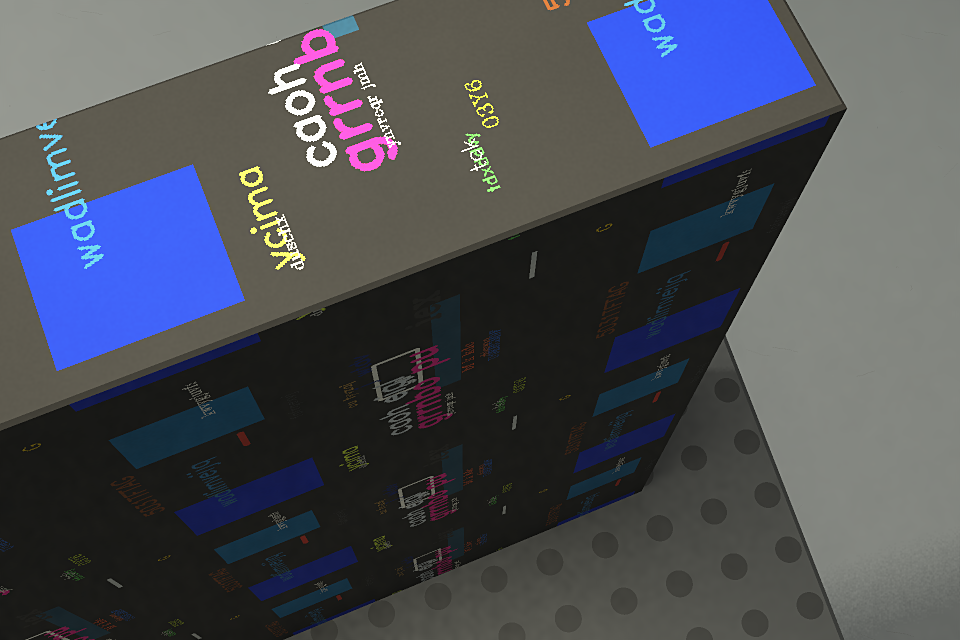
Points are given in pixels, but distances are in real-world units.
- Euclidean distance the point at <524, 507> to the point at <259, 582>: 97 mm
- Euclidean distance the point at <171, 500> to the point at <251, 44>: 1172 mm
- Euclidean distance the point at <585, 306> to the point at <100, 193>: 99 mm
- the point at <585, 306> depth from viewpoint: 273 mm
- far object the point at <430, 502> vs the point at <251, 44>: the point at <251, 44>
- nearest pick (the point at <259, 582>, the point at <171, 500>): the point at <171, 500>
